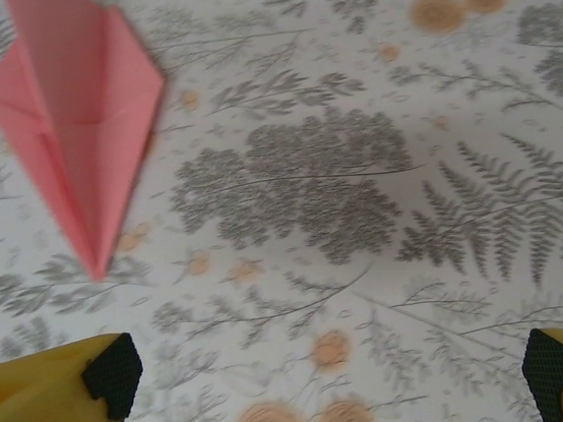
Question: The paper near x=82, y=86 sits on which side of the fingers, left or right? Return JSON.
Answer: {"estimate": "left"}

